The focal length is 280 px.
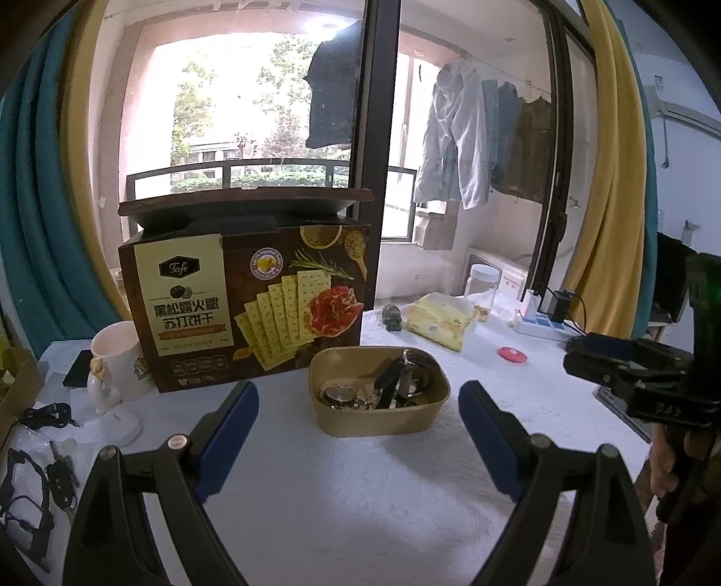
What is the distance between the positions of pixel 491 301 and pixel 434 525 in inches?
18.75

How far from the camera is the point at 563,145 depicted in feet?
2.336

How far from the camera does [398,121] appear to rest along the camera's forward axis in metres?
1.573

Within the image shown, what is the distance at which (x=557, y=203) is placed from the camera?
82.9 centimetres

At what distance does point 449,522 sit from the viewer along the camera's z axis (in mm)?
198

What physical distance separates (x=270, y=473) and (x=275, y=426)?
66 millimetres

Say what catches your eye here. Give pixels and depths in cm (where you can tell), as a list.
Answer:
- white mug (117, 361)
- brown cracker box (253, 307): 32.6 cm
- tan oval tray (428, 419): 29.8 cm
- small white case (120, 426)

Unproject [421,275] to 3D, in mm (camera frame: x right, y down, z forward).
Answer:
(559, -277, 2356)

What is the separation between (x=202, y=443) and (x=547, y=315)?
2.262ft

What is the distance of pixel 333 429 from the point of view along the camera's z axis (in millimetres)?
290

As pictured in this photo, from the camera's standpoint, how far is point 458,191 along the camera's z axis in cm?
145.6

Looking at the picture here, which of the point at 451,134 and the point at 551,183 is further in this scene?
the point at 451,134

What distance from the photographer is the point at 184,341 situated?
0.300 meters

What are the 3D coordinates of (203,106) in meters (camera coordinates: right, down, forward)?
(-0.642, -0.839, 0.797)

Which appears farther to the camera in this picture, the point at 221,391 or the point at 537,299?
the point at 537,299

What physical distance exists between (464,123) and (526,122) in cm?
42.3

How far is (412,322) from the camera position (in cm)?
51.3

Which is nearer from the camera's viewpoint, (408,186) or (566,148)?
(566,148)
